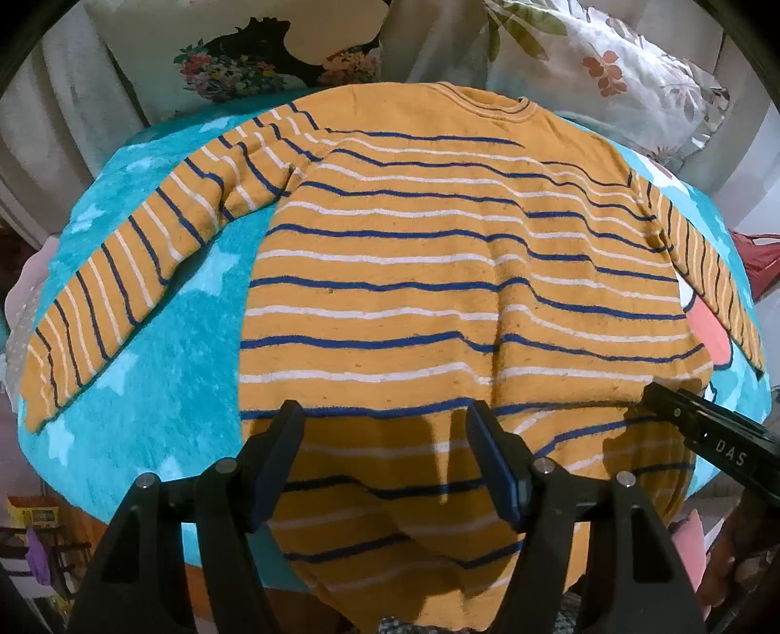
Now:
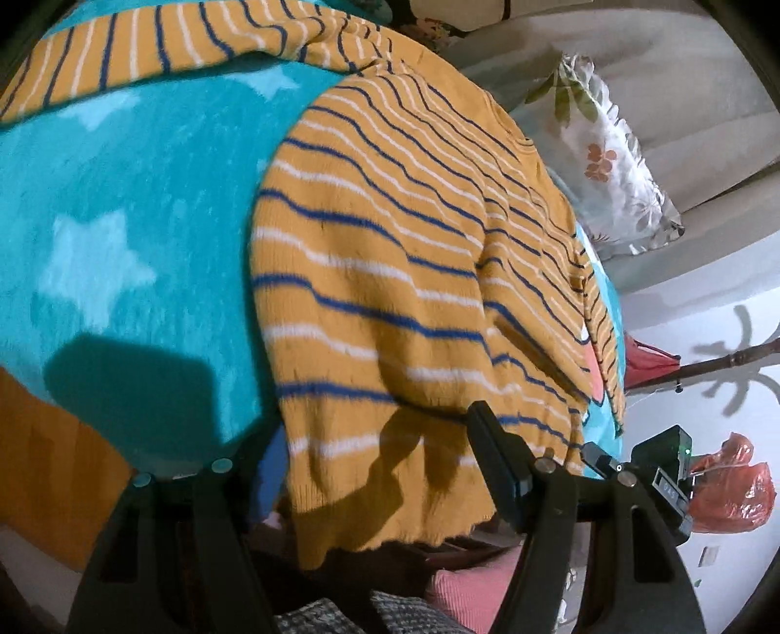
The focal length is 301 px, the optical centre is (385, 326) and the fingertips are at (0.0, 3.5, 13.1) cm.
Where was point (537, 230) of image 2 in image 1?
[574, 223]
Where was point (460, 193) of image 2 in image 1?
[448, 261]
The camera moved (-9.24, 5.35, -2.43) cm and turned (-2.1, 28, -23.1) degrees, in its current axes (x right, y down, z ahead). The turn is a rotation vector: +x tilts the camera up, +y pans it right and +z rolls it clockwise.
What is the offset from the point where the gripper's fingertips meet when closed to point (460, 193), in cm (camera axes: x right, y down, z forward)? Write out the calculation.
In image 1: (448, 261)
Lens distortion: small
With the camera's turn undone = (448, 261) rotated by (2.1, -28, 23.1) degrees = (325, 250)
Parallax in x = 325 - 460 = -135 px
Pixels from centre = 325 - 385 = -60 px
Depth = (focal length · move right - pixels from centre · move ahead) / parallax = (301 · (-9.24) - (-60) · (-2.43)) / (-135) = (-2781.24 - 145.8) / (-135) = -2927.04 / (-135) = 21.7 cm
Right of the camera ≈ 5.9 cm
Down from the camera ≈ -10.5 cm
Offset = (right, down, depth) - fingertips = (5.9, -10.5, 21.7) - (0.0, 3.5, 13.1) = (5.9, -14.0, 8.6) cm
Between the fingers? no
